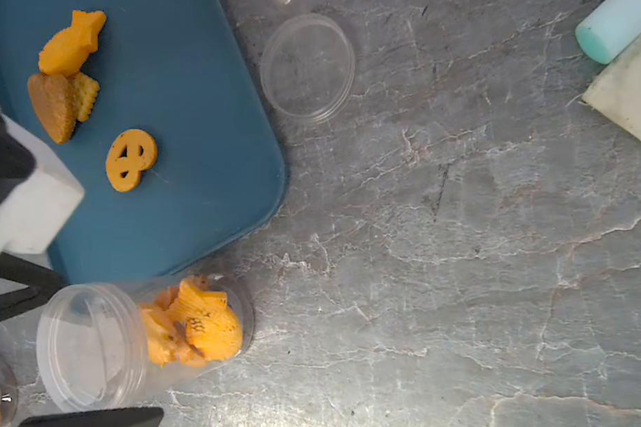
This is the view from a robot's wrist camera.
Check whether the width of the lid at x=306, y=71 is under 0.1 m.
yes
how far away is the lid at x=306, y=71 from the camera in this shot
~32.3 cm
